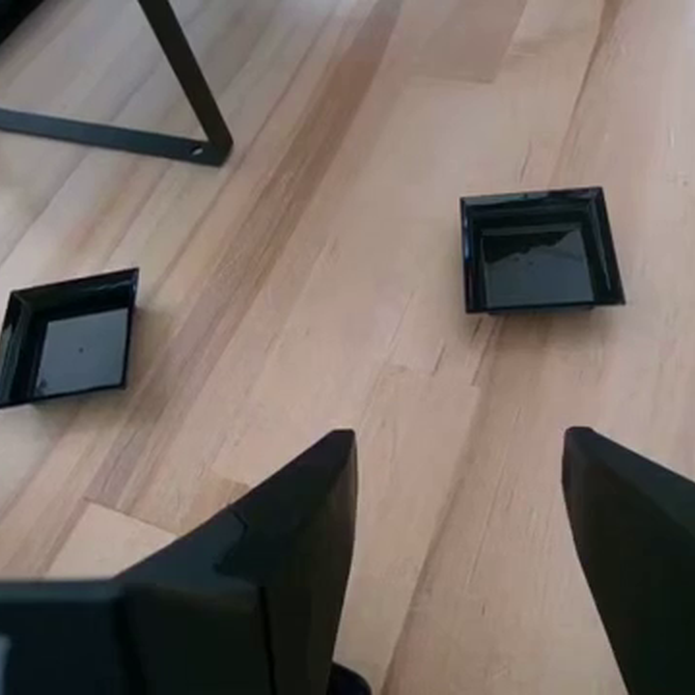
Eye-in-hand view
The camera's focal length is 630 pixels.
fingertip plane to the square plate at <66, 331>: 17.6 centimetres.
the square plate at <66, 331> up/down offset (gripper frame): 3.2 centimetres down.
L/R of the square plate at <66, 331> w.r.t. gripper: Left.
